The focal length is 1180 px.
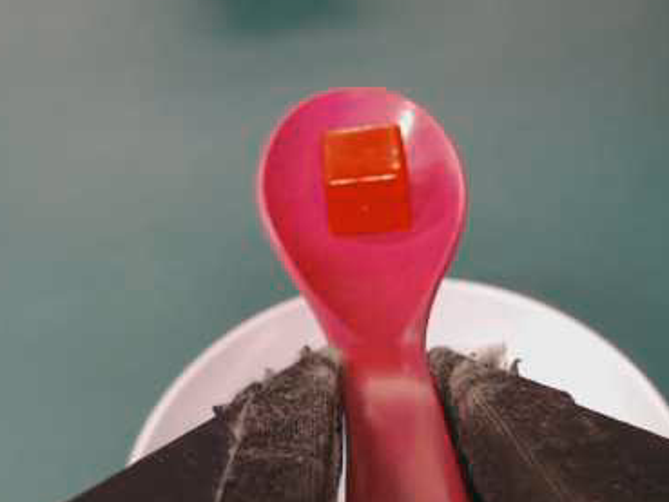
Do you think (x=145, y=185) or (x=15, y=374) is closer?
(x=15, y=374)

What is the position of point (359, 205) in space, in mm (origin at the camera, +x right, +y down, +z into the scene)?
(4, -6, 169)

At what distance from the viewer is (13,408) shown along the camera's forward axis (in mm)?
420

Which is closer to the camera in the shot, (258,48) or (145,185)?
(145,185)

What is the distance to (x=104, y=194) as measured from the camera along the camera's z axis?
49.5cm

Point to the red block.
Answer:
[367, 178]

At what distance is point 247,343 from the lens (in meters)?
0.360

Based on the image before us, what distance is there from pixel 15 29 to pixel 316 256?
454mm

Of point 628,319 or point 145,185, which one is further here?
point 145,185

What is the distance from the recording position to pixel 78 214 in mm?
487

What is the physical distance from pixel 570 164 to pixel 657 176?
3.5 cm

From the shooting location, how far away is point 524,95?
52.1 cm

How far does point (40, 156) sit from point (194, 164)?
0.227ft

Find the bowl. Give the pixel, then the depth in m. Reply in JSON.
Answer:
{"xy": [573, 357], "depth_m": 0.348}

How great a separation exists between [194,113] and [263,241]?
0.088 metres

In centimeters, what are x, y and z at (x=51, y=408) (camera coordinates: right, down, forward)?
(-10.2, 5.7, 41.9)

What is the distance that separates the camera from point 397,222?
169mm

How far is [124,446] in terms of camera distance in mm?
405

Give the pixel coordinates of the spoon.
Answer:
[376,303]

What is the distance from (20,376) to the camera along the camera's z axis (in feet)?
1.410
